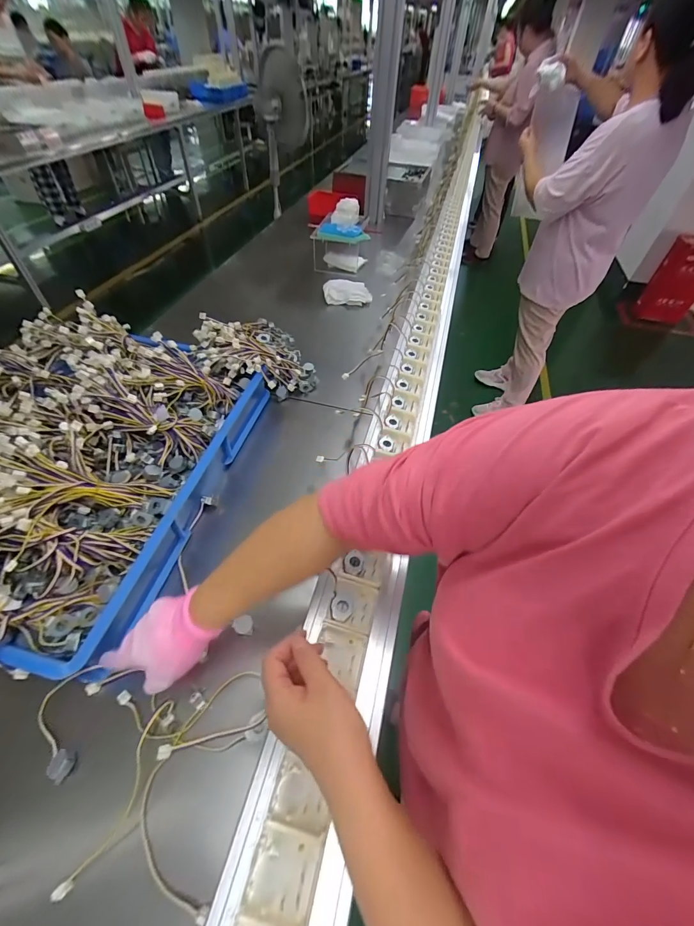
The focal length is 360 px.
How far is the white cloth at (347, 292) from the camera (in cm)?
113.2
